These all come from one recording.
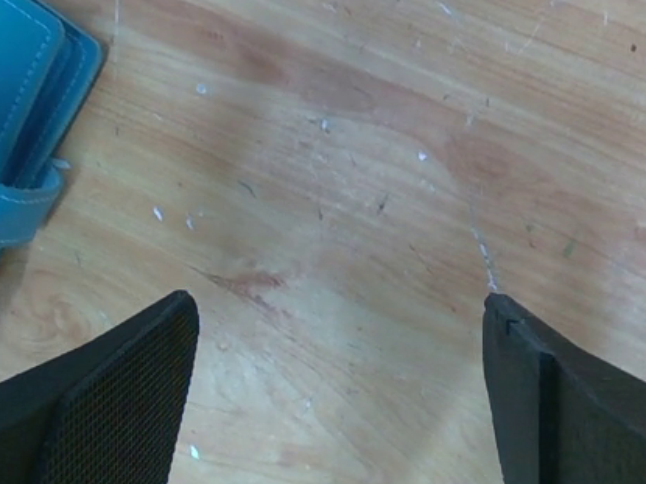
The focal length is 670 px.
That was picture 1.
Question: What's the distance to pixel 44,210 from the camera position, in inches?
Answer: Around 8.3 inches.

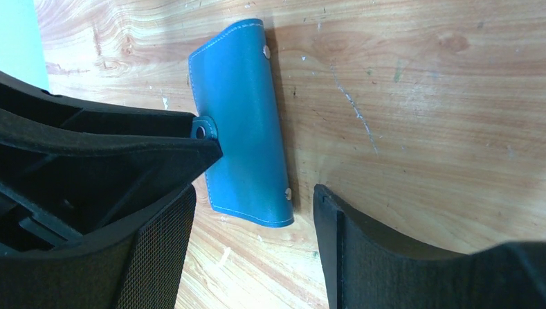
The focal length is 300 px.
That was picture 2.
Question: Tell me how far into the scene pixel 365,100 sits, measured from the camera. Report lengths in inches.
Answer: Around 5.0 inches.

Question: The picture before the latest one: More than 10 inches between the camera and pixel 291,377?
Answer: No.

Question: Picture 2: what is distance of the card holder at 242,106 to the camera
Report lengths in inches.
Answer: Around 6.1 inches.

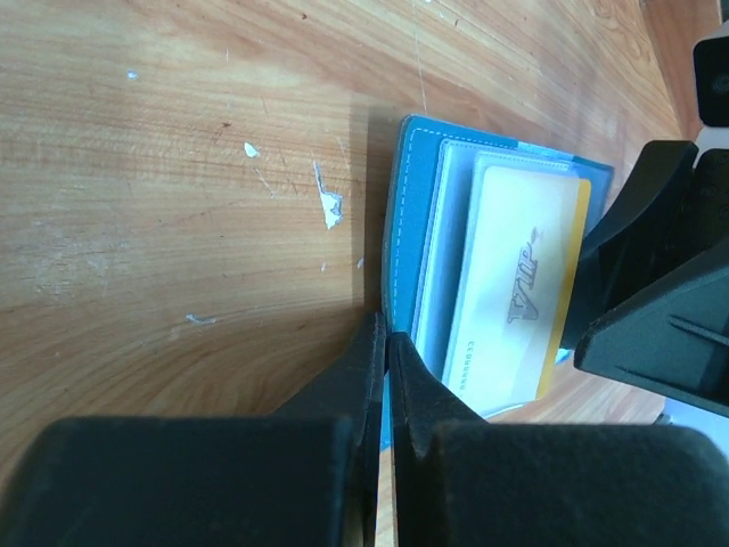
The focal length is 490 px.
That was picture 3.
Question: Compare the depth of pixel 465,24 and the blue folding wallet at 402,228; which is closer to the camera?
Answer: The blue folding wallet at 402,228.

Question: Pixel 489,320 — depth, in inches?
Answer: Around 6.4 inches.

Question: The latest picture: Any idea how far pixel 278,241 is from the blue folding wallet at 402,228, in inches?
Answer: Around 1.5 inches.

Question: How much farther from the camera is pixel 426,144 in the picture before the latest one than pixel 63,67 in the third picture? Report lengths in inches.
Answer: 1.1 inches.

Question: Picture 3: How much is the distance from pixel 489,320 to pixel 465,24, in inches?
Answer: Around 4.3 inches.

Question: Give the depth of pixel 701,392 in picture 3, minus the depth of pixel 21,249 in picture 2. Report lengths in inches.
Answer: 2.0 inches.

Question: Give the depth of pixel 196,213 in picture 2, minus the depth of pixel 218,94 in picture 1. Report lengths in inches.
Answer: 1.9 inches.

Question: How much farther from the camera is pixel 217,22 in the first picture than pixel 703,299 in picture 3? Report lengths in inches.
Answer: 1.7 inches.

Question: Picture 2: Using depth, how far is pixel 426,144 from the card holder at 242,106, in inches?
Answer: Around 3.4 inches.

